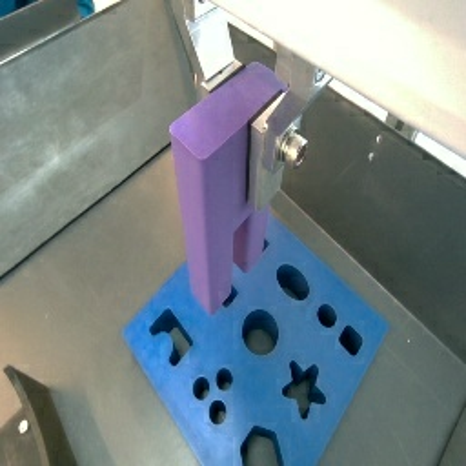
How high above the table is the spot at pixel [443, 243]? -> 93 millimeters
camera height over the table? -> 382 millimeters
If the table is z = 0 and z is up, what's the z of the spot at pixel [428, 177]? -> 136 millimeters
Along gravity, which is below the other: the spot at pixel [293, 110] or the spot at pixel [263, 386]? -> the spot at pixel [263, 386]
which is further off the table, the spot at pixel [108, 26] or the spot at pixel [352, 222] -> the spot at pixel [108, 26]
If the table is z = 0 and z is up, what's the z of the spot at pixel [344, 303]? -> 49 millimeters
